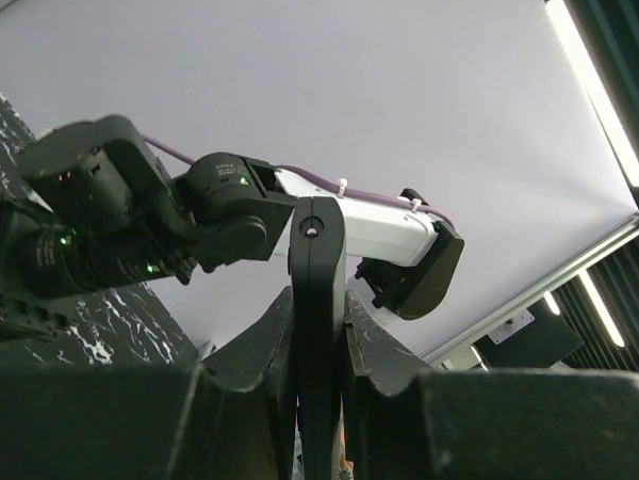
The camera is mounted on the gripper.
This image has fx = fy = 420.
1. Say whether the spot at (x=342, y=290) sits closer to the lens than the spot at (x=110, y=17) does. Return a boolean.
true
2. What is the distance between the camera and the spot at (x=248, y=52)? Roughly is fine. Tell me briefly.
About 79 centimeters.
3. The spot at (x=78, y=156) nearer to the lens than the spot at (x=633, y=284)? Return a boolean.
true
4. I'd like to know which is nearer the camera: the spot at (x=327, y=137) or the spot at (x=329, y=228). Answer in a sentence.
The spot at (x=329, y=228) is nearer.
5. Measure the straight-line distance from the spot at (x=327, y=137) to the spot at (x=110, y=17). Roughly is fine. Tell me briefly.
45 centimeters or so.
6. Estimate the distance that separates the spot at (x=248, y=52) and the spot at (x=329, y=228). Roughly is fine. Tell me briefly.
~78 centimeters
